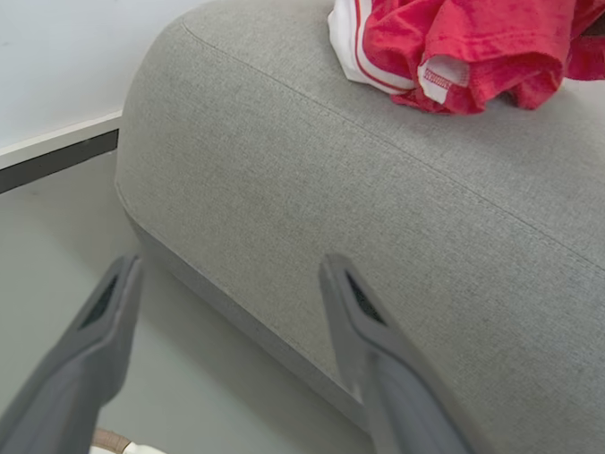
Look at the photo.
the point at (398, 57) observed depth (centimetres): 33.6
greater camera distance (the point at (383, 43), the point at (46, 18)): point at (46, 18)
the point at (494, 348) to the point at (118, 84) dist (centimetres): 62.9
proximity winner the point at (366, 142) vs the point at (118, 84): point at (366, 142)
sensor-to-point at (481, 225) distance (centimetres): 33.4
